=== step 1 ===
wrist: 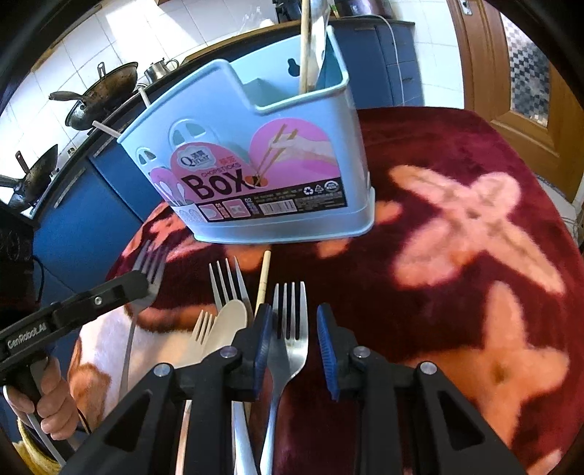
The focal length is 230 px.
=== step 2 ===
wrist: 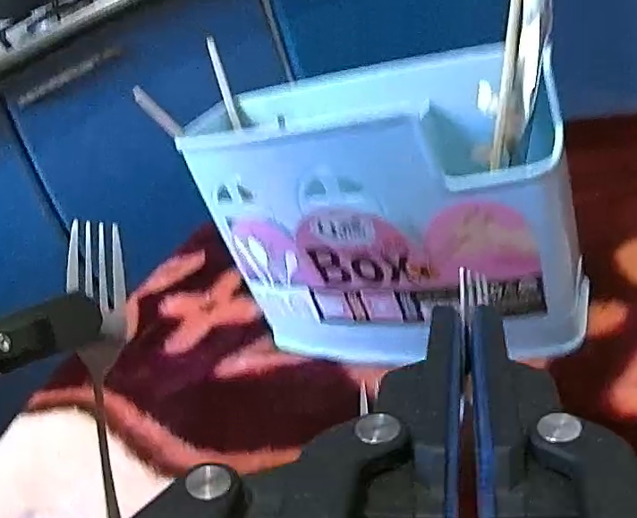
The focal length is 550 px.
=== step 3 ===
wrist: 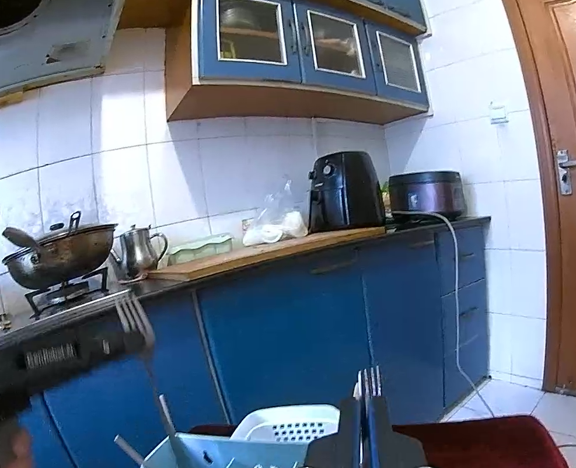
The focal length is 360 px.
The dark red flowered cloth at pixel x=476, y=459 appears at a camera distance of thirty-two centimetres.
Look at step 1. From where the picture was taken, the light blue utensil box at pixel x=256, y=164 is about thirteen centimetres away.
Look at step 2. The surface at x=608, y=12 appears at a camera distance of ninety-six centimetres.
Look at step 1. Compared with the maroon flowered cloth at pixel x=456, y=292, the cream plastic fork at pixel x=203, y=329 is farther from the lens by four centimetres.
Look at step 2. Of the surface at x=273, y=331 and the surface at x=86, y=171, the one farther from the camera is the surface at x=86, y=171.
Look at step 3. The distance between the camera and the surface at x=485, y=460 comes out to thirty-one centimetres.
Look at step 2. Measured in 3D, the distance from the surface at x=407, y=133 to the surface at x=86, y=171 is fifty-nine centimetres.
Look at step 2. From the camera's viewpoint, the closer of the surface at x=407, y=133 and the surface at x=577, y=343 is the surface at x=407, y=133.
